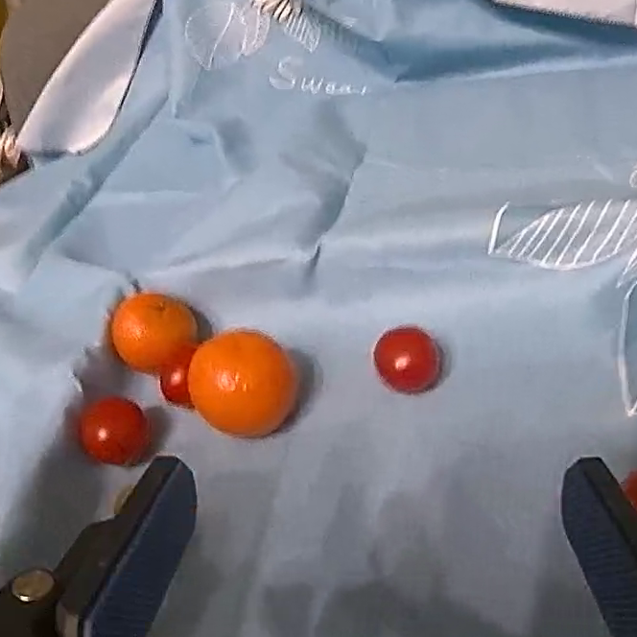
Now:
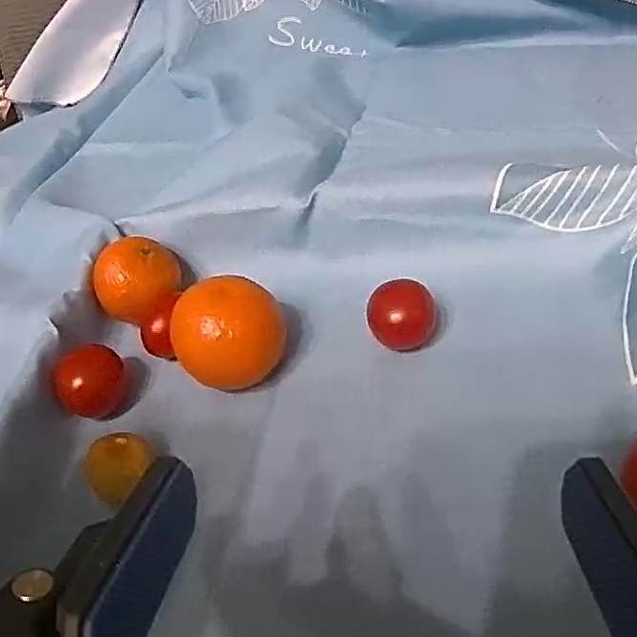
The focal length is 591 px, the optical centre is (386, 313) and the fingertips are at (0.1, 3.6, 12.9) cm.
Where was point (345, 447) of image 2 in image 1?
[357, 488]
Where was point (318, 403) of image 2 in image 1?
[330, 447]
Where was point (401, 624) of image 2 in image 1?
out of view
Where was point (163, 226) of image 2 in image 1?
[176, 280]
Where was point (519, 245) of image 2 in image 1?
[518, 284]
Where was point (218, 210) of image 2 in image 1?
[228, 263]
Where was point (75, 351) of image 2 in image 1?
[98, 404]
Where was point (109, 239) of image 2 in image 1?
[125, 295]
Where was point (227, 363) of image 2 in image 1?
[244, 411]
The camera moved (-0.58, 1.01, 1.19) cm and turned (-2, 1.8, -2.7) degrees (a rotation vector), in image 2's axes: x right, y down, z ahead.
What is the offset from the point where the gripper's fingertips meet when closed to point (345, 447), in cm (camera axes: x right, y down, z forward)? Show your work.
Match in image 1: (357, 488)
Lens distortion: too large to triangulate
Estimated depth ≈ 20.2 cm
Right of the camera = (x − centre x) × depth / focal length = (345 − 386) × 20.2 / 591 = -1.4 cm
Down from the camera = (y − centre y) × depth / focal length = (447 − 313) × 20.2 / 591 = 4.6 cm
From the fingertips = (right, down, depth) − fingertips = (-1.4, 4.6, 20.2) − (0.1, 3.6, 12.9) = (-1.5, 1.0, 7.3) cm
Is that point where the fingertips would close? no
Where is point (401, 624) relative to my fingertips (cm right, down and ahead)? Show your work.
Match in image 1: out of view, so can't triangulate
Estimated depth ≈ 15.5 cm
Right of the camera ≈ 0.4 cm
Down from the camera ≈ 9.1 cm
From the fingertips = (right, down, depth) − fingertips = (0.4, 9.1, 15.5) − (0.1, 3.6, 12.9) = (0.3, 5.5, 2.6) cm
Is that point where the fingertips would close? no
